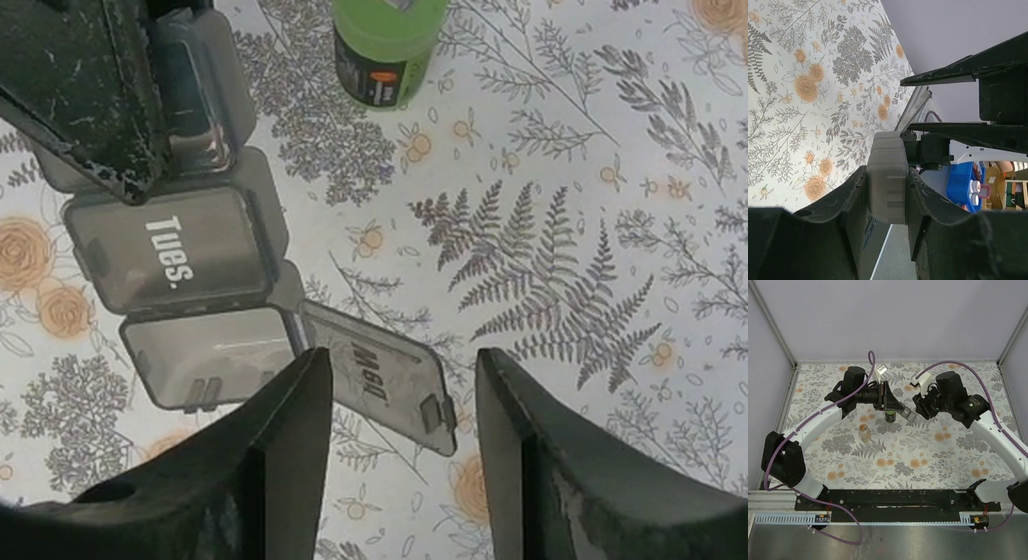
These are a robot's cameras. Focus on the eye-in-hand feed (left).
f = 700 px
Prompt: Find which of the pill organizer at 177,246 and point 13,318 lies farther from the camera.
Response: Point 13,318.

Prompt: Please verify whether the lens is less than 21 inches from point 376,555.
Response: Yep.

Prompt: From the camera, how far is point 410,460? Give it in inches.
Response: ~15.2 inches.

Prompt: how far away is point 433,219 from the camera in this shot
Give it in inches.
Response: ~15.4 inches.

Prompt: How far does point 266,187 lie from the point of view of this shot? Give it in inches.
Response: ~5.8 inches.

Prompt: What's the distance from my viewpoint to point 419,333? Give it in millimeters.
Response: ~388 millimeters.

